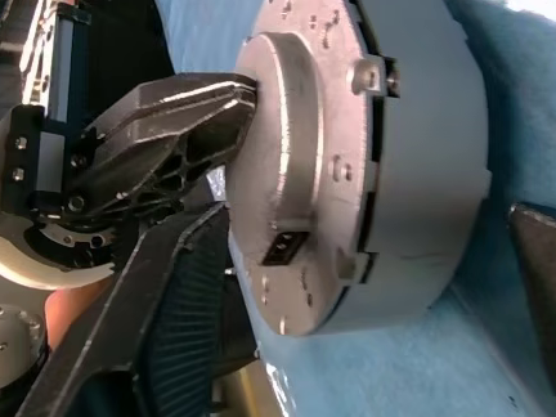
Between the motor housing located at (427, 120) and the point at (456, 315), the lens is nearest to the motor housing located at (427, 120).
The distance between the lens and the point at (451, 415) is 4.6 in.
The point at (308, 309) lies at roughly 4.3 in from the camera.
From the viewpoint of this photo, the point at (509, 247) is 3.8 in away.
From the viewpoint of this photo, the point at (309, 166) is 4.0 in away.
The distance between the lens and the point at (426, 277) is 3.9 in.
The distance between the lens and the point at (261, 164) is 4.4 in.
